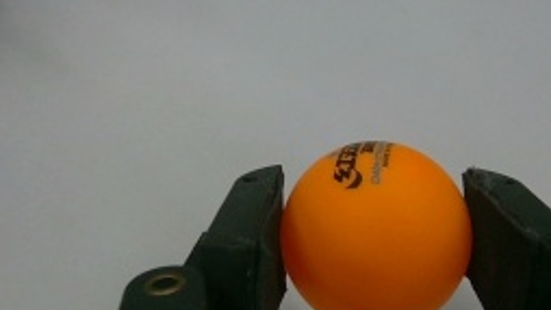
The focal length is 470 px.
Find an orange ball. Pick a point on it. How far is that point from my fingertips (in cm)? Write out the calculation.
Where the fingertips would meet: at (372, 213), depth ≈ 11.2 cm
Orange ball: at (376, 217), depth ≈ 7.0 cm
Forward = object depth − fingertip depth = 7.0 − 11.2 = -4.2 cm
Right of the fingertips ≈ -0.3 cm
Down from the fingertips ≈ -0.2 cm
Total distance = √(forward² + right² + down²) = √((-4.2)² + (-0.3)² + (-0.2)²) = 4.2 cm
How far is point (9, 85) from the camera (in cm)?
20.0
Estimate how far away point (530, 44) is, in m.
0.249
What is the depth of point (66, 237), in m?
0.161
